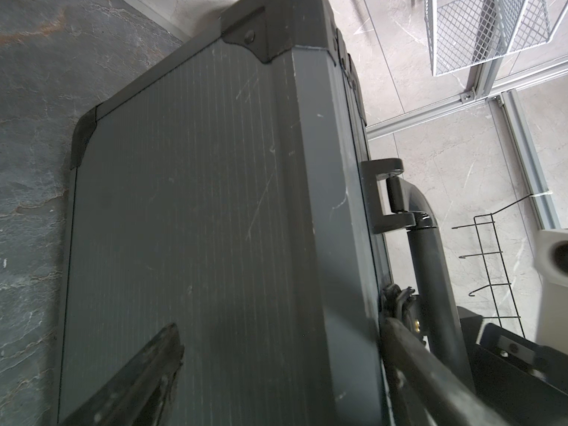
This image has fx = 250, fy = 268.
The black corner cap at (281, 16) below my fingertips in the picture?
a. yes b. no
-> b
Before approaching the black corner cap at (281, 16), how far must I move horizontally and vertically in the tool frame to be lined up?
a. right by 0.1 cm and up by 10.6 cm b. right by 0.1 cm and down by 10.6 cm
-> a
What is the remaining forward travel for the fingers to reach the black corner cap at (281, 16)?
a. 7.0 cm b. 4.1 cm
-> a
